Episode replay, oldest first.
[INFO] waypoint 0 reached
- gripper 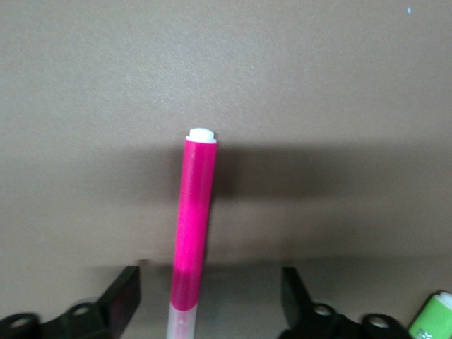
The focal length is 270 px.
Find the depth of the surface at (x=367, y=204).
Roughly 14.5 centimetres from the viewpoint.
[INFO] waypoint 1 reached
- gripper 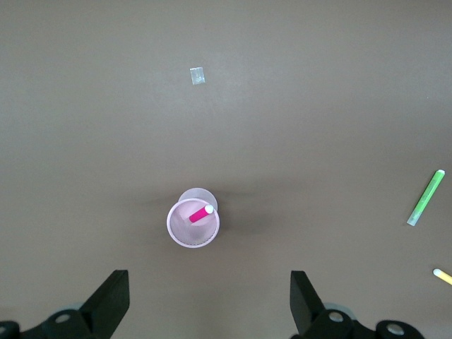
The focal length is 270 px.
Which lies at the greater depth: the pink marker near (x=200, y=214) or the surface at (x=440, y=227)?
My answer is the surface at (x=440, y=227).
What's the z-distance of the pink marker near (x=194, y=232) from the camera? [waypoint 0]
I'd estimate 13.8 centimetres.
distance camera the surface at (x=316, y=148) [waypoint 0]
13.9 centimetres, roughly.
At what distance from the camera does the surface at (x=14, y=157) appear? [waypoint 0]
The surface at (x=14, y=157) sits about 14.1 centimetres away.
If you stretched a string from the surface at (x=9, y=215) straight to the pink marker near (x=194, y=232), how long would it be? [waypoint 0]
10.2 centimetres or so.
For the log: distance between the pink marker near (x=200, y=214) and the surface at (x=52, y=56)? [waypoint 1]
approx 40.2 centimetres
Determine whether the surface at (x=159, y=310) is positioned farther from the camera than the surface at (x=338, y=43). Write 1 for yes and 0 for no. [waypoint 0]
1
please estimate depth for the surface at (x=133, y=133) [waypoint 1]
53.3 centimetres.
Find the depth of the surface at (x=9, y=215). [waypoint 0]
Roughly 14.7 centimetres.
